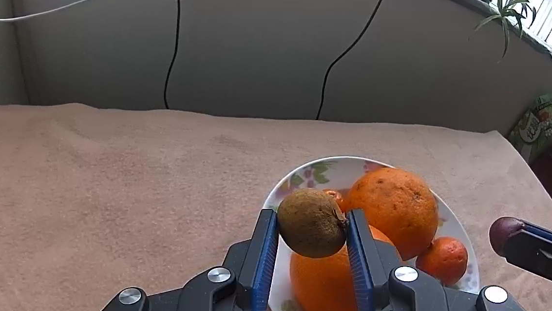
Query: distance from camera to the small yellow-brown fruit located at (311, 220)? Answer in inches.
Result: The depth is 4 in.
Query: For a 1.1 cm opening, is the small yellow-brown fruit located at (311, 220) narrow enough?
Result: no
